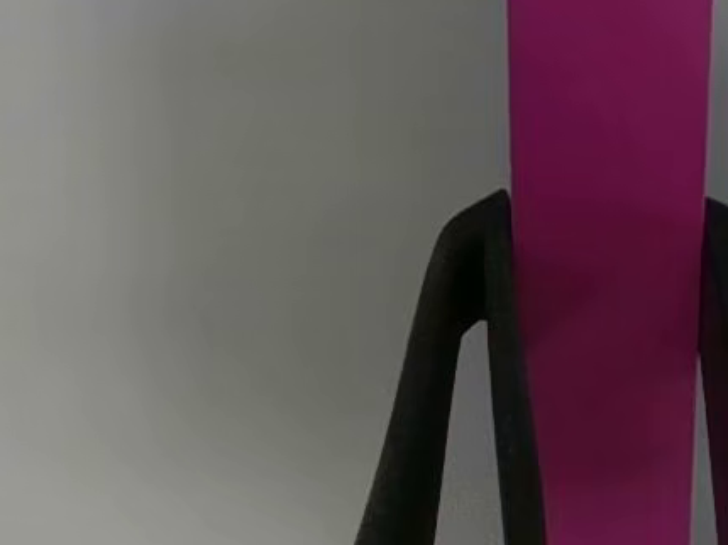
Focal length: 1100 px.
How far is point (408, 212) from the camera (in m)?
0.135
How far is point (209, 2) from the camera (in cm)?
13.1
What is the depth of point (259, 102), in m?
0.134
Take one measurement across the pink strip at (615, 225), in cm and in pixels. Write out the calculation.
Actual size ≈ 1.9 cm
Endpoints: (513, 225), (701, 225)
Size in pixels = 701 - 513 = 188 px
